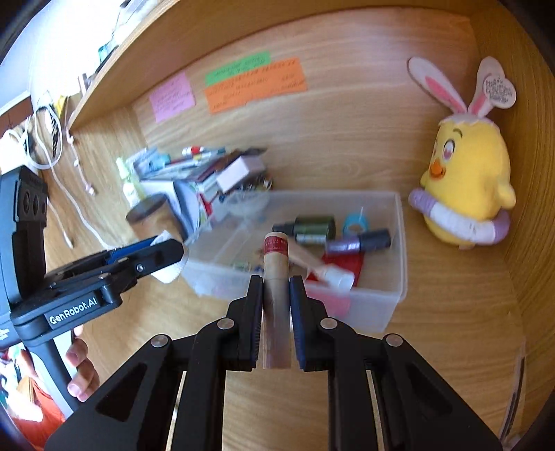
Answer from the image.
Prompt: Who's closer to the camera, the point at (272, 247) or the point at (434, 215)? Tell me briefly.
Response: Should be the point at (272, 247).

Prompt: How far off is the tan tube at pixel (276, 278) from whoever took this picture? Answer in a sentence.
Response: It's about 12.1 centimetres away.

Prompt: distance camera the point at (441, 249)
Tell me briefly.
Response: About 23.6 centimetres.

